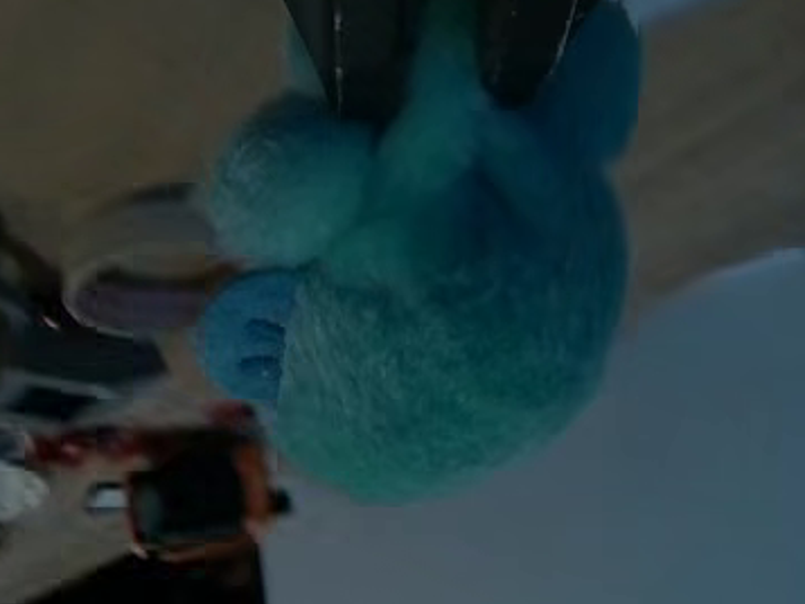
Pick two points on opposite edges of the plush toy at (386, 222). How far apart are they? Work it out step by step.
Real size ~ 5.1 cm
Opposite edges: (207, 212), (626, 236)
Size in pixels = sqrt((626 - 207)**2 + (236 - 212)**2) = 420 px
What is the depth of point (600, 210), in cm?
10.5
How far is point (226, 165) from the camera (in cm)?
10.1
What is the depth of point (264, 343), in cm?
11.9
